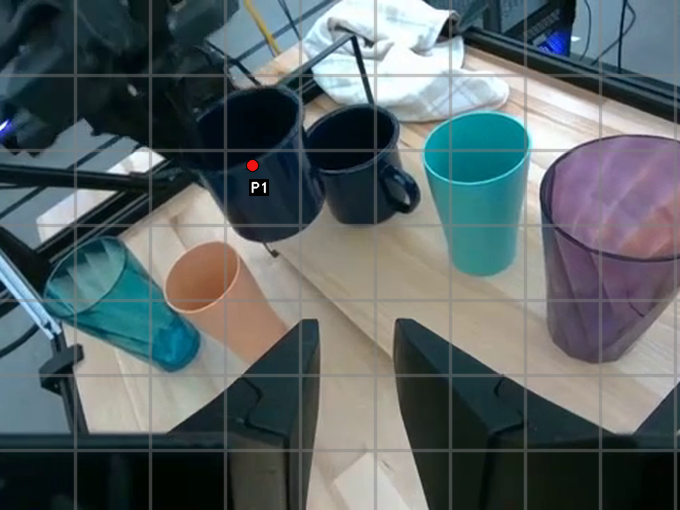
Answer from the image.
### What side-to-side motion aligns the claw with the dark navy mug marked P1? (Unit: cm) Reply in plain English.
In the left-right direction, the dark navy mug marked P1 is displaced from the claw by 5.8 cm to the left.

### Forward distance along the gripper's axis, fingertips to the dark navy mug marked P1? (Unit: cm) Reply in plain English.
Only counting the approach direction, the dark navy mug marked P1 is forward of the fingertip plane by 23.0 cm.

